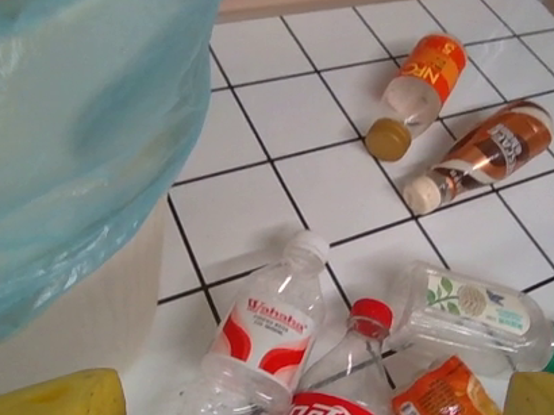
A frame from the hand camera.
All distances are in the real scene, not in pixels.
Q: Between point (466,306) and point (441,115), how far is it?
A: The distance is about 26.5 centimetres.
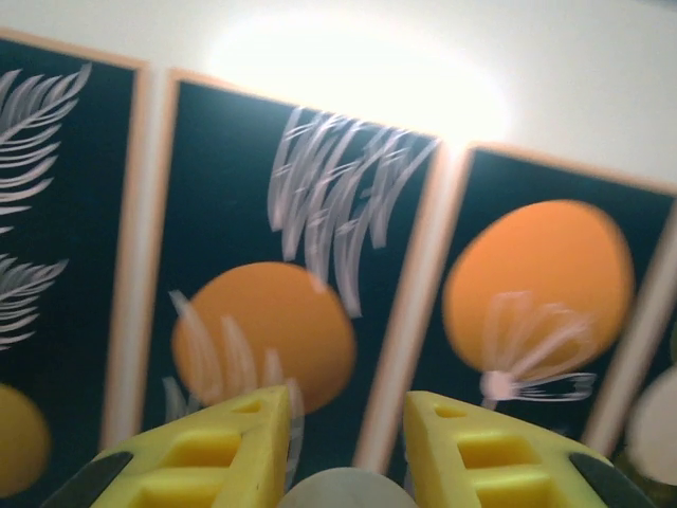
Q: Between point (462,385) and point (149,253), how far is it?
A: The distance is about 45.4 centimetres.
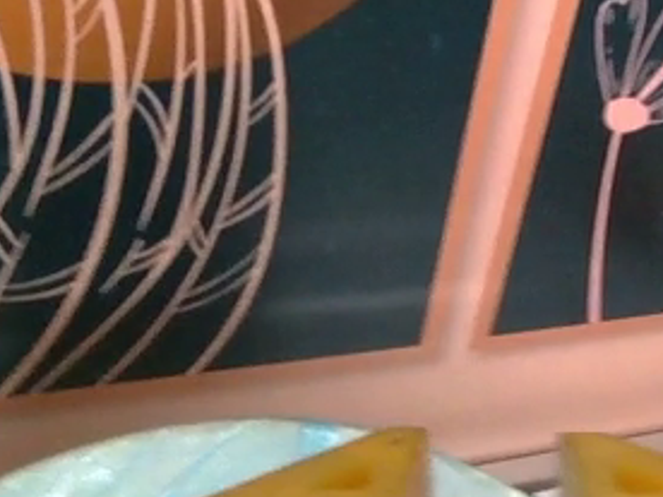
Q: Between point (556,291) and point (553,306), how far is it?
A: The distance is about 1.3 centimetres.
